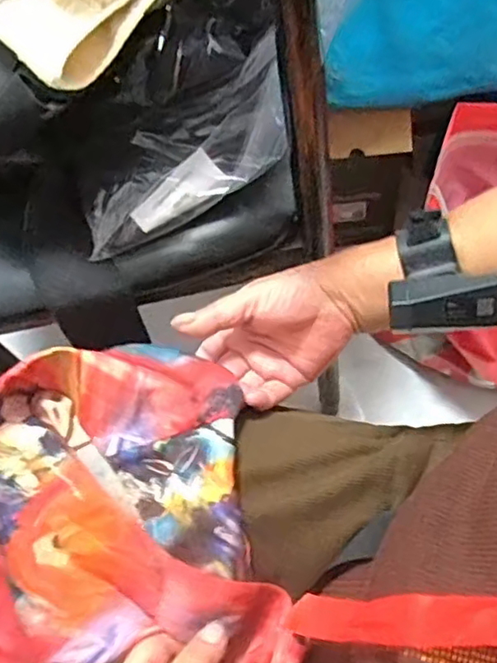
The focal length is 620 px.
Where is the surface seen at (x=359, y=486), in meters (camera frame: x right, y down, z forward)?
(0.075, 0.103, 0.397)

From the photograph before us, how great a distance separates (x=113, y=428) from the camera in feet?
1.293

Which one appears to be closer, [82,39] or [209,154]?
[82,39]

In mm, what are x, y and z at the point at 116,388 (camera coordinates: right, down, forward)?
(-76, 36, 393)

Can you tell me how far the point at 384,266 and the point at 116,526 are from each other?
0.771ft

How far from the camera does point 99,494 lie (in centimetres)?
38.2

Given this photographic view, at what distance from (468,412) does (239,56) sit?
57.3cm

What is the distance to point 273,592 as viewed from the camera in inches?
14.78

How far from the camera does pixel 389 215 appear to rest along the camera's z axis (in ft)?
3.055

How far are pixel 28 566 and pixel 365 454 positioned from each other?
0.214 m

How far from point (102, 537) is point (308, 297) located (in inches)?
7.81

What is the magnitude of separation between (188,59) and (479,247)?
0.234 meters

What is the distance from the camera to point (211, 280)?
54.0 centimetres

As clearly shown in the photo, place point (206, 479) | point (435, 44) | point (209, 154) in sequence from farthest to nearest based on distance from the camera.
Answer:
point (435, 44) > point (209, 154) > point (206, 479)

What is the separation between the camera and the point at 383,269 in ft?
1.344

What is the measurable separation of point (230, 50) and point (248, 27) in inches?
0.89

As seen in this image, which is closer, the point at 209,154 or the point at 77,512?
the point at 77,512

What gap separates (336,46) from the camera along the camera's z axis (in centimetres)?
68.0

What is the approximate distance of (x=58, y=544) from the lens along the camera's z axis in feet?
1.257

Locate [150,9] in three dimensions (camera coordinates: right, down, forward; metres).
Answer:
(-0.054, -0.193, 0.410)

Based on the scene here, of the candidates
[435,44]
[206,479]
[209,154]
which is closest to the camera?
[206,479]

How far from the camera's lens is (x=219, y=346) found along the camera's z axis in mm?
456
